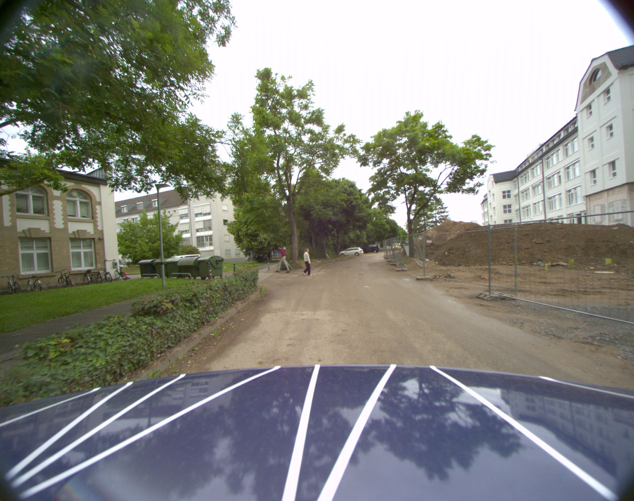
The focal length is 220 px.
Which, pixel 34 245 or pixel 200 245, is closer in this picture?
pixel 34 245

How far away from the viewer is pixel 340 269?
55.7 ft

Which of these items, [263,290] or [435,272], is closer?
[263,290]

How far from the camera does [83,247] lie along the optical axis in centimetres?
1653

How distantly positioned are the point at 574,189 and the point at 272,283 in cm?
5114

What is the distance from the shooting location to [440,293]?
7.71 meters

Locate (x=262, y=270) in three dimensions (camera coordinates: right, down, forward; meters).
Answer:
(-4.74, 1.72, 19.43)

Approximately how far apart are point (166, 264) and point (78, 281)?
22.8 feet

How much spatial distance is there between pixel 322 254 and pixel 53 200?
79.3 feet

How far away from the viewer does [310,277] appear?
13426mm

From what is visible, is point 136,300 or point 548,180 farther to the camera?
point 548,180

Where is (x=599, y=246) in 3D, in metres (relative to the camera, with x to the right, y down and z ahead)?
(13.46, -0.19, 10.63)

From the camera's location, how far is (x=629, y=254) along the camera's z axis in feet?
31.8

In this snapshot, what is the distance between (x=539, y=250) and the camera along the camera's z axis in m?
11.9

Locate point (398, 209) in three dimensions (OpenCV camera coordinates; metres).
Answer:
(7.52, -3.78, 20.75)

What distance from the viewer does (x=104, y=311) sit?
261 inches

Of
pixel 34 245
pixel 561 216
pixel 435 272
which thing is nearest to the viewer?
pixel 435 272

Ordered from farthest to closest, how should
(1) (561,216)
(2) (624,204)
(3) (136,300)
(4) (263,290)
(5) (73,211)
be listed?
(1) (561,216), (2) (624,204), (5) (73,211), (4) (263,290), (3) (136,300)

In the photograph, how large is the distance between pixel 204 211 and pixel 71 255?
31155 millimetres

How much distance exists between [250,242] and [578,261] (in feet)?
97.9

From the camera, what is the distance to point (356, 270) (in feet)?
52.2

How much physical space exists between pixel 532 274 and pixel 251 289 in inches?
474

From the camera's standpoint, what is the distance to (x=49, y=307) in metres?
7.38
